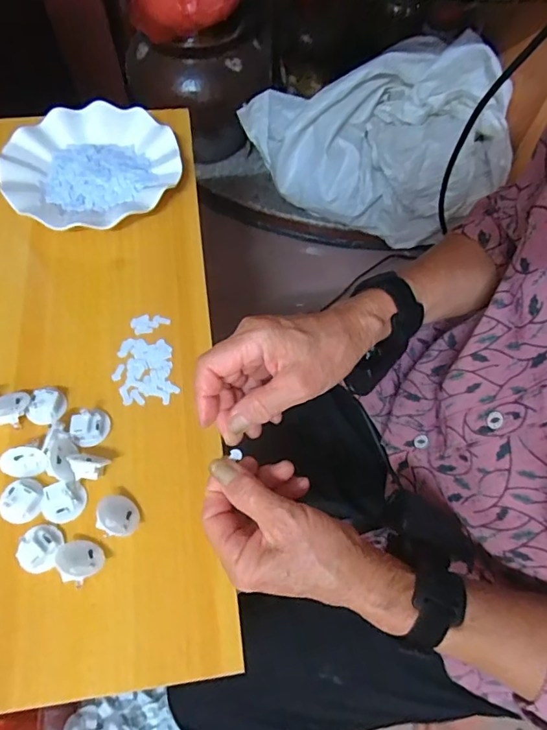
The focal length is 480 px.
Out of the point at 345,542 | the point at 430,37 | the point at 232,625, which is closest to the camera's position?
the point at 345,542

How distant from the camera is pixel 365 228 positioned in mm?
1042

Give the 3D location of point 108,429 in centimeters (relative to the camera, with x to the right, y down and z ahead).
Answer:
(-13.7, 5.4, 40.1)

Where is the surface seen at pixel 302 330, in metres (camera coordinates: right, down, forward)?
(0.020, -0.023, 0.327)

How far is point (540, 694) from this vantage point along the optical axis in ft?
0.978

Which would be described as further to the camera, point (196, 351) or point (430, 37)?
point (430, 37)

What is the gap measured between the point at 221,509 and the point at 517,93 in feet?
3.025

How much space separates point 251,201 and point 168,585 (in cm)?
95.3

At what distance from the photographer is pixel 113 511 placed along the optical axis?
14.12 inches

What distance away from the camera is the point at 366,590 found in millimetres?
299

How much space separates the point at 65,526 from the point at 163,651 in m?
0.116

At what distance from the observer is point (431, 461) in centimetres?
41.0

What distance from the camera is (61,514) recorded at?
14.32 inches

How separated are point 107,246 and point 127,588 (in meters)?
0.325

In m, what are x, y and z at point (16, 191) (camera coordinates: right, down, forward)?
(-0.268, -0.181, 0.503)

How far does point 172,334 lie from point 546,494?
12.87 inches

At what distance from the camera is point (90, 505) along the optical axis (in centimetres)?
37.4

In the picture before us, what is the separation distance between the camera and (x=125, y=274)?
47.5cm

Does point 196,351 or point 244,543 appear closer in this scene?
point 244,543

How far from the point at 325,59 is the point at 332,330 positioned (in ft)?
3.896

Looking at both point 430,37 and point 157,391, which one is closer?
point 157,391

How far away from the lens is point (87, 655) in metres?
0.331

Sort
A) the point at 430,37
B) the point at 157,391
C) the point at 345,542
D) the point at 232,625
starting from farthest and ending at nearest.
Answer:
the point at 430,37 > the point at 157,391 > the point at 232,625 > the point at 345,542
